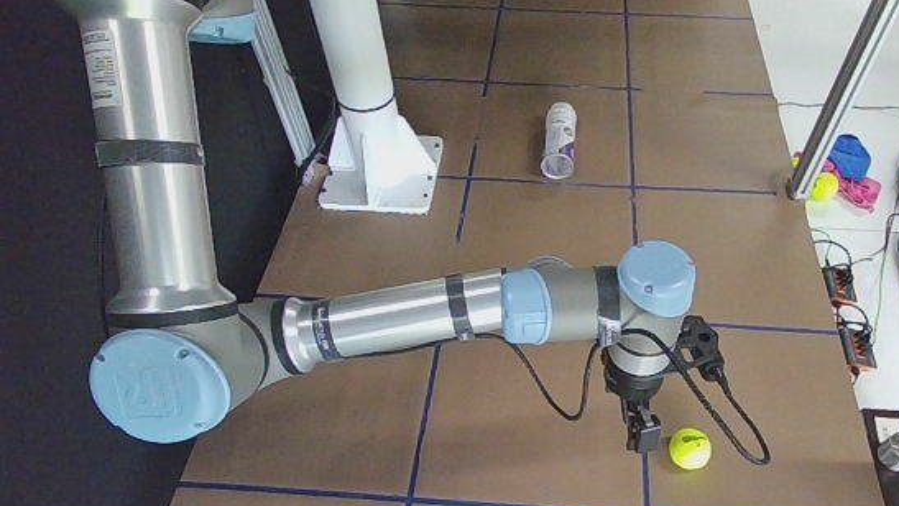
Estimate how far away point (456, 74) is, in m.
1.721
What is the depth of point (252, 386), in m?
0.662
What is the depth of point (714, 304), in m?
1.258
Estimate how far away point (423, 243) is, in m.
1.352
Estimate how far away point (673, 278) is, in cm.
57.8
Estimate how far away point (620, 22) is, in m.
1.898
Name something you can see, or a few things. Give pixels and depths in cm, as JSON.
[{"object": "yellow tennis ball on cloth", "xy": [825, 186], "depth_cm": 155.1}, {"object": "blue cloth", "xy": [850, 156], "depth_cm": 164.8}, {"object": "aluminium frame post", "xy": [848, 92], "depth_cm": 119.9}, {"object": "pink cloth", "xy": [866, 191], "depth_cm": 157.9}]
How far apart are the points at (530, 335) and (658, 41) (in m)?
1.561
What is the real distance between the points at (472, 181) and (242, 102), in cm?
52.8
